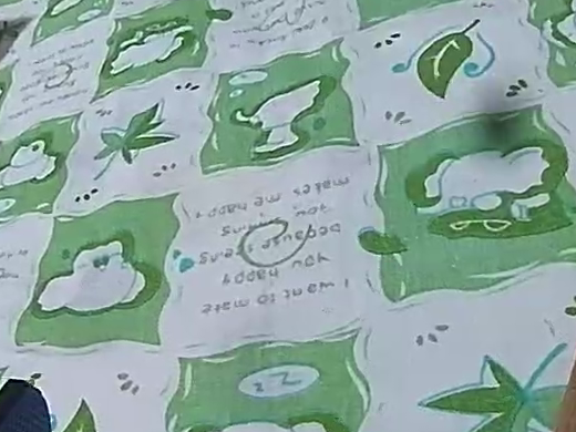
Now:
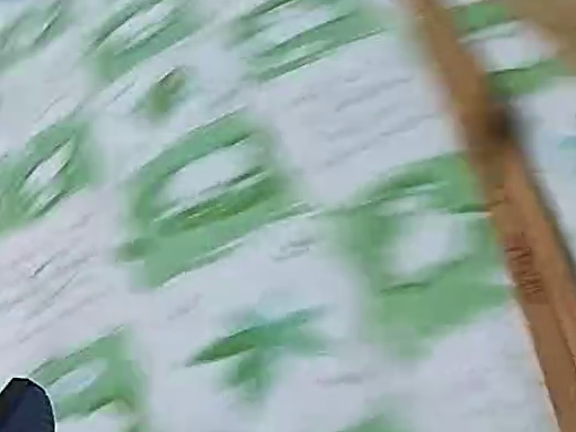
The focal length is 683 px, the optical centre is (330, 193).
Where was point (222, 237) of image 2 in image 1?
[491, 260]
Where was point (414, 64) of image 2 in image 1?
out of view
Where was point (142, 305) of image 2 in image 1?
[389, 311]
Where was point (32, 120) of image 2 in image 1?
[275, 39]
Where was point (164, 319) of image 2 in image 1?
[414, 337]
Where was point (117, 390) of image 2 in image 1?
[328, 408]
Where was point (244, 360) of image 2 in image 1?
[489, 420]
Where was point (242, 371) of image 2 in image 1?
out of view
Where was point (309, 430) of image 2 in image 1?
out of view
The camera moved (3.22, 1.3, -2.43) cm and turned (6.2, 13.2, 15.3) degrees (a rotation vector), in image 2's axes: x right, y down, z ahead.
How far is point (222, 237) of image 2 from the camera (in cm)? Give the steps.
Match in image 1: (491, 260)
Lens distortion: small
Corrected for the turn = (491, 260) rotated by (-6.2, -13.2, -15.3) degrees = (355, 308)
Shift in x = 355 − 222 = 133 px
Pixels from centre = 355 − 330 = 25 px
Depth = (focal length × move right − pixels from centre × move ahead) / shift = (683 × 3.22 − 25 × (-2.43)) / 133 = (2199.26 − (-60.75)) / 133 = 2260.01 / 133 = 17.0 cm
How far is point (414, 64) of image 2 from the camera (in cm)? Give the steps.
Match in image 1: out of view, so can't triangulate
Depth ≈ 18.5 cm
